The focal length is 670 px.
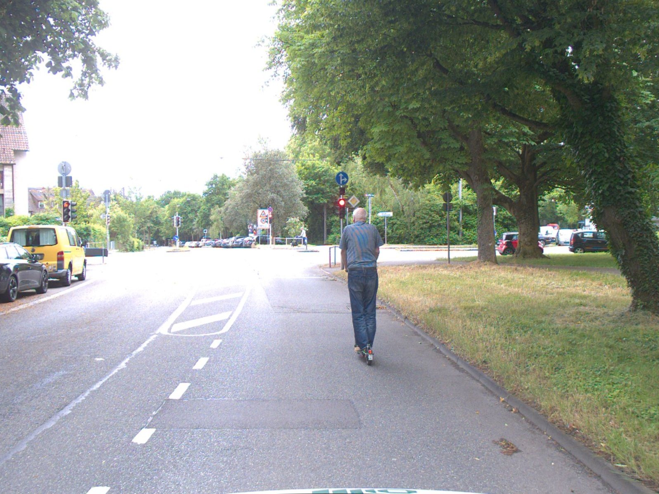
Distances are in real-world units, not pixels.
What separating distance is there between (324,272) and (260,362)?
68.8 ft

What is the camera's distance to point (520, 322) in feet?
32.2

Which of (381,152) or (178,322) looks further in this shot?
(381,152)

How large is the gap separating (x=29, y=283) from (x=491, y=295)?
1236 cm

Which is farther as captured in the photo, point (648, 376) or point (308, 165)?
point (308, 165)

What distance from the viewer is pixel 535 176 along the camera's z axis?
30.6m

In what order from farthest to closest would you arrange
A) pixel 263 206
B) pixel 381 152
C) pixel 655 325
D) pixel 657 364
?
pixel 263 206 → pixel 381 152 → pixel 655 325 → pixel 657 364

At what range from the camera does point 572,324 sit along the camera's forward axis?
9.29 m

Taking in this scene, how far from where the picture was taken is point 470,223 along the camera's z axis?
62.0 m

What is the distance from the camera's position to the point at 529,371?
6.99m

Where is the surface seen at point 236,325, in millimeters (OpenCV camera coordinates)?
(-1656, 1325, 11879)

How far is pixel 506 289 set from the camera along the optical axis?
46.6 feet

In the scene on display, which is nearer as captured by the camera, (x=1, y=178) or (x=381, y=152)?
(x=381, y=152)

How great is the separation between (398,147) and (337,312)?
12812 mm

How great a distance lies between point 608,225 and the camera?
9866 mm

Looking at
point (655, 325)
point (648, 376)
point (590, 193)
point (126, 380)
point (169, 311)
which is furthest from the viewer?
point (169, 311)

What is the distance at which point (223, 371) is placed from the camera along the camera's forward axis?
7.67 m

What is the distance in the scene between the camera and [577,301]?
11.7 m

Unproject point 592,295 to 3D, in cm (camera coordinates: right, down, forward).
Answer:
(501, 88, 1267)

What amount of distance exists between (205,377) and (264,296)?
10.1 meters

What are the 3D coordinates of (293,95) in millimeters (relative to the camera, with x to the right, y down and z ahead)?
(-1317, -5328, 24517)

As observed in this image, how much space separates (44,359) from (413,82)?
666 centimetres

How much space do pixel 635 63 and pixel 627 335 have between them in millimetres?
3133
